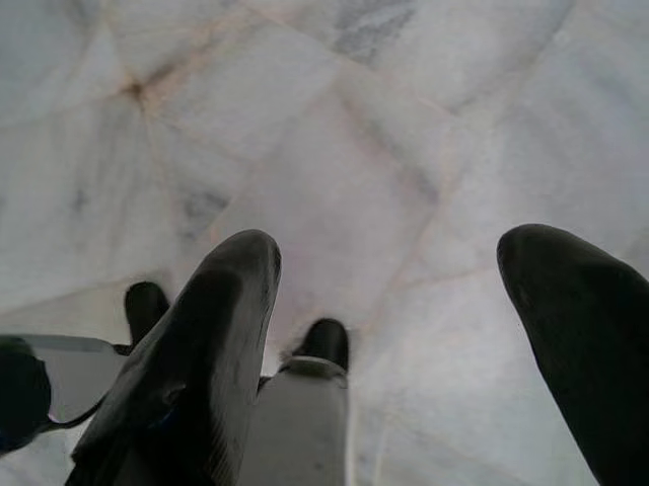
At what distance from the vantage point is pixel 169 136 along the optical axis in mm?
677

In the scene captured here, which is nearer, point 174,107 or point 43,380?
point 43,380

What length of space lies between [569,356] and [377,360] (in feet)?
1.902

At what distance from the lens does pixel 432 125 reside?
2.084ft

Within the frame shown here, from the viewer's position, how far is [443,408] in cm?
61.8

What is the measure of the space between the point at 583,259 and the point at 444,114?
0.607 metres

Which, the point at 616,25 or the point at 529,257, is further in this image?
the point at 616,25

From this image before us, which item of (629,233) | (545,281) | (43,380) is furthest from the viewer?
(629,233)

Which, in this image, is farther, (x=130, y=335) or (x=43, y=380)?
(x=130, y=335)

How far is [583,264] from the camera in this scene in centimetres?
7.5

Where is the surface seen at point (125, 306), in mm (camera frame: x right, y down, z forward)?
(-324, 106, 656)

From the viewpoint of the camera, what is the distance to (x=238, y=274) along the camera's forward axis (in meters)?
0.074

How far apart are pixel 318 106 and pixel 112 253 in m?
0.420

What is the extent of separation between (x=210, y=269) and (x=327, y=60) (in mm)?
651

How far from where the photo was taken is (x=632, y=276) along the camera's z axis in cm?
7.0

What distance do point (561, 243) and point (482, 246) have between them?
1.864 ft

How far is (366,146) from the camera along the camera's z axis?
2.113 ft

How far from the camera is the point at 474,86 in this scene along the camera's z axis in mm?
631

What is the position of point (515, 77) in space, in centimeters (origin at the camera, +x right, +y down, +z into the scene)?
(29.2, -25.2, 62.6)

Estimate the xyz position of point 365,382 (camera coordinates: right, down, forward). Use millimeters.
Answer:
(61, 219, 629)

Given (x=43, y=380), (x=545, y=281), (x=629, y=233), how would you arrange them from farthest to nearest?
(x=629, y=233) > (x=43, y=380) > (x=545, y=281)

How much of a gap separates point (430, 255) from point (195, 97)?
0.461m

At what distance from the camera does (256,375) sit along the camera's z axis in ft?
0.279
